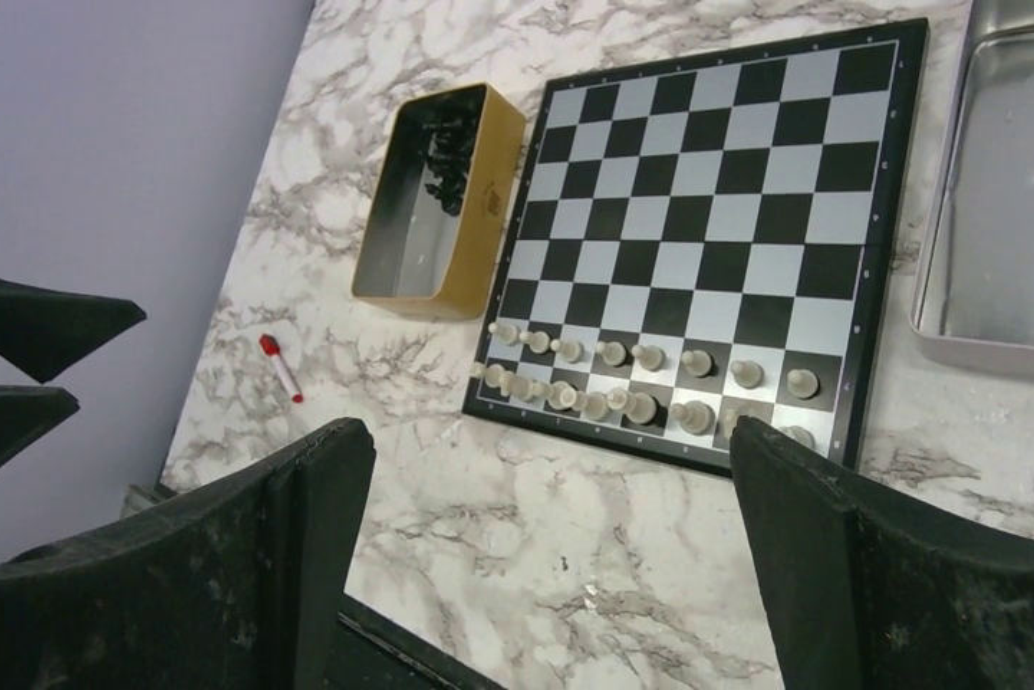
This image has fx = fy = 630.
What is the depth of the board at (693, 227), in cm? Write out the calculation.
True size ≈ 27.9 cm
Edge pixels: (657, 458), (722, 52)
Size in pixels = √((722 - 657)² + (458 - 52)²) = 411 px
Depth = focal length · true size / size in pixels = 630 · 27.9 / 411 = 42.8 cm
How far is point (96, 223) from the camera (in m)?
0.71
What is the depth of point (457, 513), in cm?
48.1
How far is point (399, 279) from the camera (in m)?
0.58
